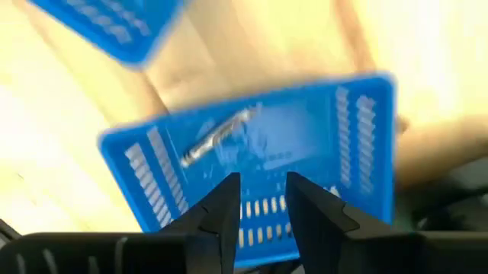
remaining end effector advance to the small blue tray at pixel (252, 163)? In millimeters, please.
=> 82 mm.
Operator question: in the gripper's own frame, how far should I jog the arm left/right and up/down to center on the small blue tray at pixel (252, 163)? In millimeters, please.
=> Left: 4 mm, then down: 31 mm.
